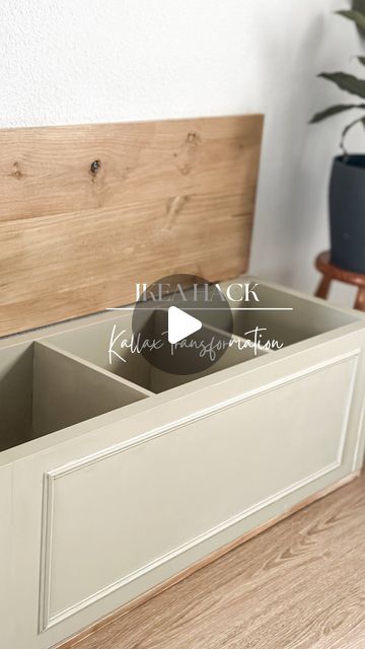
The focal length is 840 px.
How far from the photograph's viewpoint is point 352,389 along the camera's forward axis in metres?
2.10

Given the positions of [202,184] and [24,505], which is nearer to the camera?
[24,505]

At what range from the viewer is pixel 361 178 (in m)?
2.26

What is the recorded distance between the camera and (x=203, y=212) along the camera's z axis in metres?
2.21

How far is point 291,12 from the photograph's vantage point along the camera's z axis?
2.28m

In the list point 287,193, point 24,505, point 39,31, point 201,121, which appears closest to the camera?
point 24,505

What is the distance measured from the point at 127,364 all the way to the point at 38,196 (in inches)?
20.1

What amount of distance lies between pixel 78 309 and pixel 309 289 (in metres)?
1.08

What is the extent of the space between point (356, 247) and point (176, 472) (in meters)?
0.99

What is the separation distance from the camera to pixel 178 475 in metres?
1.67

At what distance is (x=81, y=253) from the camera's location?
1.92 meters

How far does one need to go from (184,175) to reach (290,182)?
0.53 metres

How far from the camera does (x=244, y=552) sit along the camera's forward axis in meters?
1.92

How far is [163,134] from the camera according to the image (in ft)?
6.64

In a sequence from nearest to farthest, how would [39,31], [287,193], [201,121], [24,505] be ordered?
[24,505]
[39,31]
[201,121]
[287,193]

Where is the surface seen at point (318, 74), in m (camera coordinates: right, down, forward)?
(0.39, -0.71, 2.37)

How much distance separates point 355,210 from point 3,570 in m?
1.39

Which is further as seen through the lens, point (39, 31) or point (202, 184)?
point (202, 184)

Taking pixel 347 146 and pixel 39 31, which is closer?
pixel 39 31

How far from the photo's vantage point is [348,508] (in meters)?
2.12

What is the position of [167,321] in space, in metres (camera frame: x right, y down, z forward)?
(-0.04, -0.01, 2.11)

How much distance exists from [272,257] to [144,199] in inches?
26.5

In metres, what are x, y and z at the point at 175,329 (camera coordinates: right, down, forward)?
(-0.02, 0.01, 2.08)
